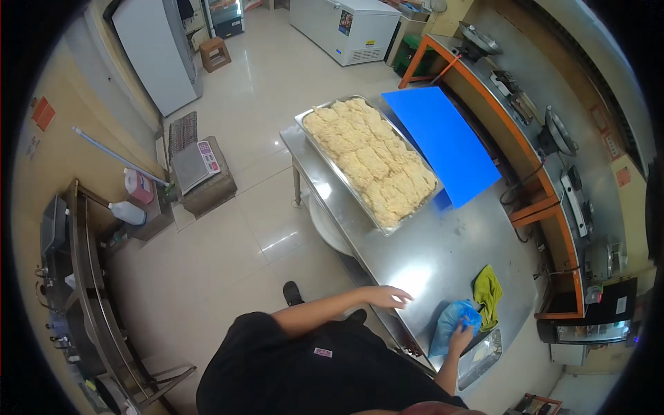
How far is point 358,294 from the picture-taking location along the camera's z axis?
47.7 centimetres

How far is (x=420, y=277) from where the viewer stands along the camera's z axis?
0.730 metres

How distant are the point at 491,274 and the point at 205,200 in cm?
184.4

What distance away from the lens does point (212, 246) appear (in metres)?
1.495

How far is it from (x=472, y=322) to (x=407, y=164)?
632mm

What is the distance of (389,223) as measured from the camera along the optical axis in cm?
64.6

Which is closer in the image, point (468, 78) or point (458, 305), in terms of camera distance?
point (458, 305)

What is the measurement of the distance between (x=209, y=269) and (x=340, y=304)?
1475 mm

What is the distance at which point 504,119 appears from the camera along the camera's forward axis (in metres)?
1.348

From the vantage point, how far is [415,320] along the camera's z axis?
2.236 feet

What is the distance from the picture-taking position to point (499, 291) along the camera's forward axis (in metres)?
0.746

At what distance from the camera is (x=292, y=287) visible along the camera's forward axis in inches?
56.51

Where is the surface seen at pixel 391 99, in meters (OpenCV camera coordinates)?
(0.247, -0.513, 0.870)

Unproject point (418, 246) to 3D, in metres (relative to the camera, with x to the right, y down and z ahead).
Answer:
(0.308, 0.140, 0.766)

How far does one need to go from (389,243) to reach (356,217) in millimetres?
151

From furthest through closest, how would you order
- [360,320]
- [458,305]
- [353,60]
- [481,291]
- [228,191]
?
[353,60]
[228,191]
[360,320]
[481,291]
[458,305]

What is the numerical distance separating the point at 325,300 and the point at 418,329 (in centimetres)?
47.3

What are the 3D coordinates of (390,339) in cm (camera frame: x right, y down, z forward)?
(42.2, 103.5, 144.5)

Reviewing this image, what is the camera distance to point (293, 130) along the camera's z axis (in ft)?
2.671

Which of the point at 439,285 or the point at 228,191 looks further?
the point at 228,191

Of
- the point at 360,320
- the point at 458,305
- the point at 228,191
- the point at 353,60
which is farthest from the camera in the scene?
the point at 353,60

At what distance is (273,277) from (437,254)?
1158 millimetres
